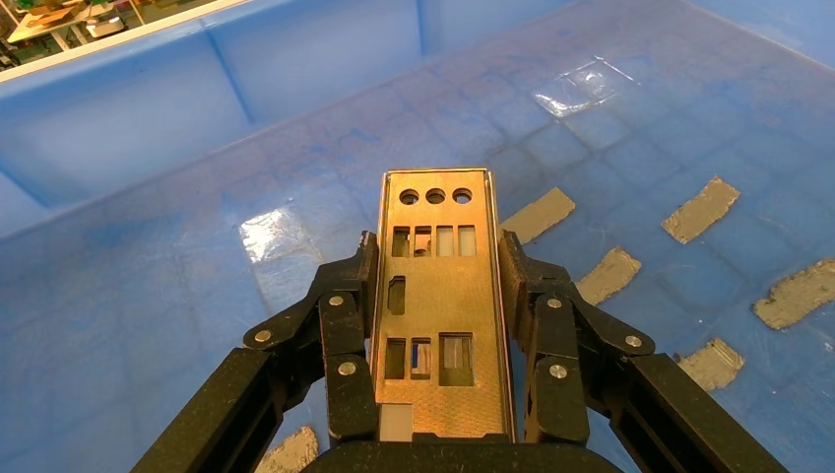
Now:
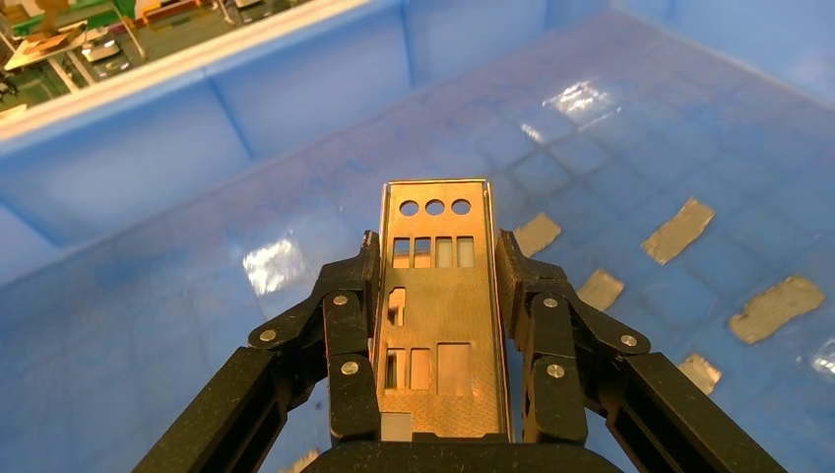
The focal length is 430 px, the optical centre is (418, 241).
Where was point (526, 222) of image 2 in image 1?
[539, 196]
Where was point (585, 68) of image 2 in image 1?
[604, 41]
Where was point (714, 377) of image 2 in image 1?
[736, 364]
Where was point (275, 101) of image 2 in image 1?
[277, 61]
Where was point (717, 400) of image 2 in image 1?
[740, 387]
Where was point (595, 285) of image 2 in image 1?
[611, 263]
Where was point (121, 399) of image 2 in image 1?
[106, 366]
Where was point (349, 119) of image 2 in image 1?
[354, 86]
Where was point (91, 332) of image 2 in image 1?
[76, 296]
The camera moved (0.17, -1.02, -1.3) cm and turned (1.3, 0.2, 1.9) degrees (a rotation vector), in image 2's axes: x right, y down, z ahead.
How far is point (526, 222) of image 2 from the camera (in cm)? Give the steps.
Same point in image 1: (539, 196)
Lens distortion: small
Corrected for the turn = (539, 196) rotated by (-1.3, -0.2, -1.9) degrees = (536, 202)
Disparity in y = 202 - 222 = -20 px
Pixels from centre = 202 - 241 = -39 px
Depth = (focal length * move down - pixels from centre * move ahead) / disparity = (430 * (-1.02) - (-39) * (-1.3)) / (-20) = (-438.6 - 50.7) / (-20) = -489.3 / (-20) = 24.5 cm
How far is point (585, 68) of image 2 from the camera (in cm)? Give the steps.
Same point in image 1: (604, 41)
Lens distortion: small
Corrected for the turn = (604, 41) rotated by (-1.3, -0.2, -1.9) degrees = (594, 47)
Disparity in y = 47 - 68 = -21 px
Pixels from centre = 47 - 241 = -194 px
Depth = (focal length * move down - pixels from centre * move ahead) / disparity = (430 * (-1.02) - (-194) * (-1.3)) / (-21) = (-438.6 - 252.2) / (-21) = -690.8 / (-21) = 32.9 cm
